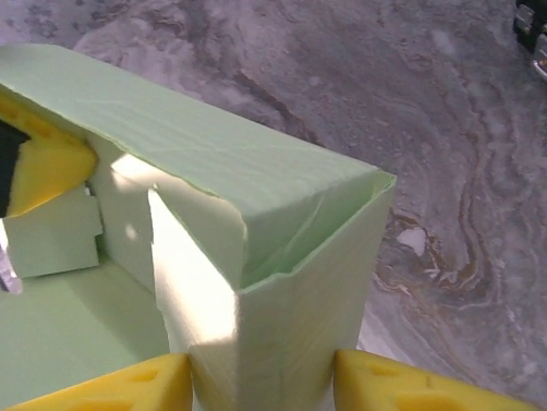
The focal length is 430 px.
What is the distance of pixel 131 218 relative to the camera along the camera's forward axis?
18.1 cm

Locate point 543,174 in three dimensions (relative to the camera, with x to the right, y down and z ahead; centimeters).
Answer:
(18.6, -2.1, 29.8)

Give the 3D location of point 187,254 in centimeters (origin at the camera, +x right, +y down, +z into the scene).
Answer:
(-1.6, 0.9, 7.8)

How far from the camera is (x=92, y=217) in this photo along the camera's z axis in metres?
0.193

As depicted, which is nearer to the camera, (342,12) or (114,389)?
(114,389)

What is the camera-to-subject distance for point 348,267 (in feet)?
0.278

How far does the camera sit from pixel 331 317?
0.283ft

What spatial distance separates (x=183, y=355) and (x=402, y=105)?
322mm

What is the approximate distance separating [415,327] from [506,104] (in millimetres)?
183

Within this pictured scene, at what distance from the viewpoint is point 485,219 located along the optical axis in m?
0.300

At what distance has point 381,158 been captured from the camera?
34.7 centimetres

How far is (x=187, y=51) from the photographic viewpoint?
1.597 ft

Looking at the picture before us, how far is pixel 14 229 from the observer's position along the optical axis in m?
0.181

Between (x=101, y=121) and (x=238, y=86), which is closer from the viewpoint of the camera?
(x=101, y=121)

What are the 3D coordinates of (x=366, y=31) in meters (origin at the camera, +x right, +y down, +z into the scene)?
(0.088, -0.164, 0.405)

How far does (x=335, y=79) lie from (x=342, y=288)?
0.339m

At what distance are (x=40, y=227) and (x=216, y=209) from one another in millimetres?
148

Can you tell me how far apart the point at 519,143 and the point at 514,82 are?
54 mm

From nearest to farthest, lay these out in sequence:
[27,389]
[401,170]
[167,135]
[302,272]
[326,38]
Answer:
[302,272] < [167,135] < [27,389] < [401,170] < [326,38]

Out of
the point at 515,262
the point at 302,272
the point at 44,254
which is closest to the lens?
the point at 302,272

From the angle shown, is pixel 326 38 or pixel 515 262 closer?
pixel 515 262

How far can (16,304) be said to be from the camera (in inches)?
7.16

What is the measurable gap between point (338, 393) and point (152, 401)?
0.040m
